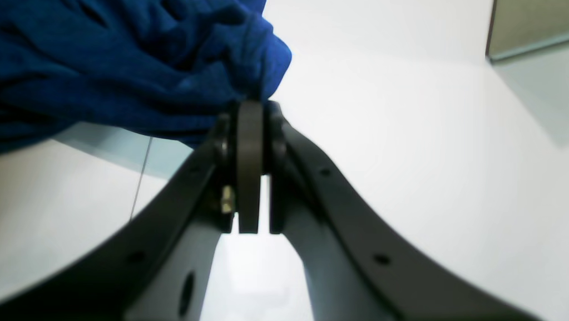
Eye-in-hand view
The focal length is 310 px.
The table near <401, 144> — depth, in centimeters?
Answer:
Its depth is about 32.3 centimeters.
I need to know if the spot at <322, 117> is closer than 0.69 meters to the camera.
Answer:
Yes.
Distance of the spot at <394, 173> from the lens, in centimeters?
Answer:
It's about 32.1 centimeters away.
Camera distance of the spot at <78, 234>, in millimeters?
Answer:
219 millimeters or so.
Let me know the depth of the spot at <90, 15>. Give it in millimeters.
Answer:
Around 159 millimeters.
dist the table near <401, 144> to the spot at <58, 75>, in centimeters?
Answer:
Straight line: 29.6 centimeters.
